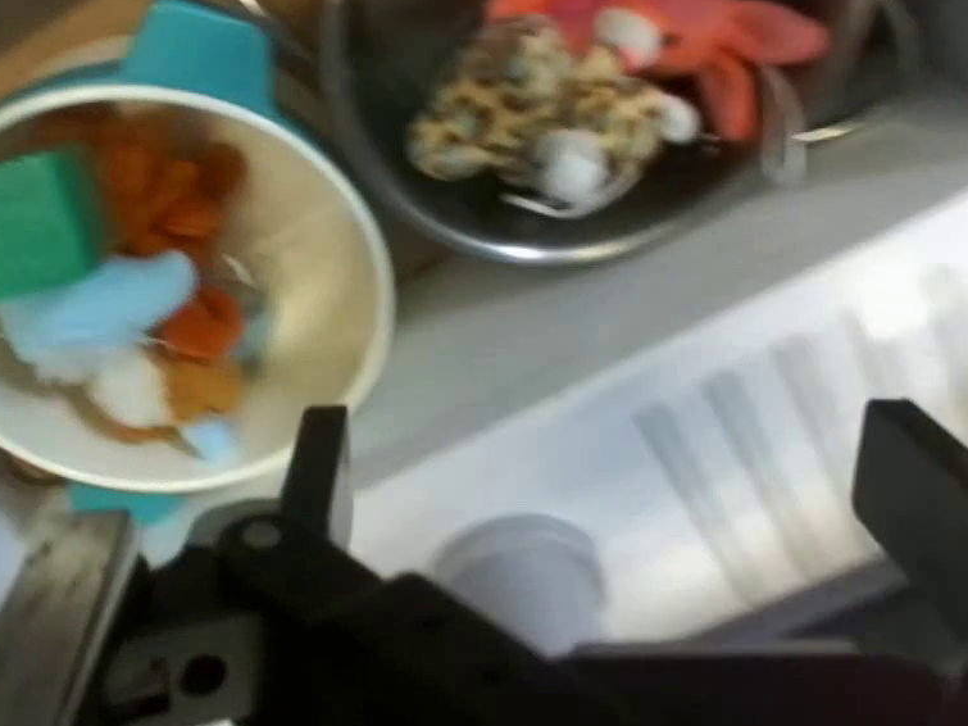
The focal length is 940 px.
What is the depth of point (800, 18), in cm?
23.3
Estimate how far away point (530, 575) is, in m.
0.25
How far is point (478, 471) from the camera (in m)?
0.25
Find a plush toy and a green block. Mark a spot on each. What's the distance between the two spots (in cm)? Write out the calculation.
Plush toy: pixel (696, 31), depth ≈ 23.6 cm
Green block: pixel (19, 217), depth ≈ 21.4 cm
Offset in the image plane ≈ 16.7 cm
Depth offset = 23.6 - 21.4 = 2.2 cm
Distance = √(offset in the image plane² + depth offset²) = √(16.7² + 2.2²) = 16.8 cm
